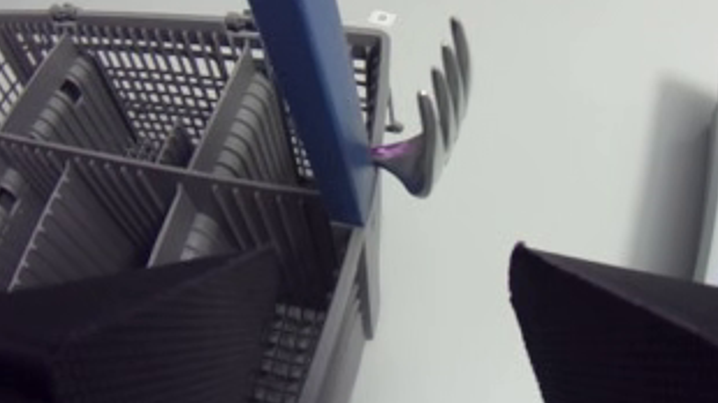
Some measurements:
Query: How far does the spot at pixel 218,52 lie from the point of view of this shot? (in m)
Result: 0.213 meters.
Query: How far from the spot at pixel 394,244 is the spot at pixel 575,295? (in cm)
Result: 19.9 centimeters.
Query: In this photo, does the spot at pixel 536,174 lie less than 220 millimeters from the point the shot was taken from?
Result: No.
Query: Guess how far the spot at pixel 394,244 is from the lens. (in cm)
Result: 27.6 centimeters.
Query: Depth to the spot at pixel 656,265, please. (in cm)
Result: 25.7 centimeters.
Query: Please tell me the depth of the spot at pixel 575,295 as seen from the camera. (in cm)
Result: 7.8 centimeters.
